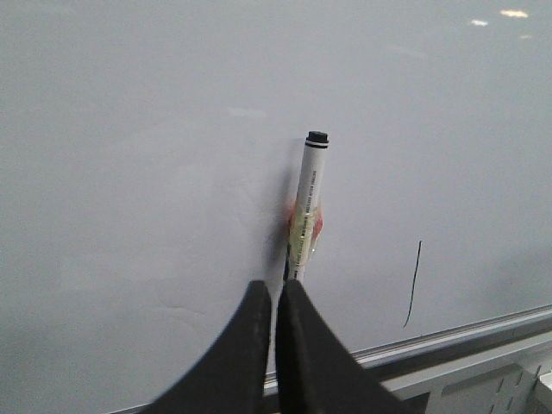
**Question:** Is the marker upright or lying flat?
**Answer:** Roughly upright, slightly tilted

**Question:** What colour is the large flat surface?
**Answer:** The large flat surface is a pale greyish white.

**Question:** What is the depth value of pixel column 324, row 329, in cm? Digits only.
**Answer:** 8.7

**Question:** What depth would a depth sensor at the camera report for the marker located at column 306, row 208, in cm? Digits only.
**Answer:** 28.6

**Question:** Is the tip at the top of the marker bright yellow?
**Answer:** No, the tip at the top of the marker is black.

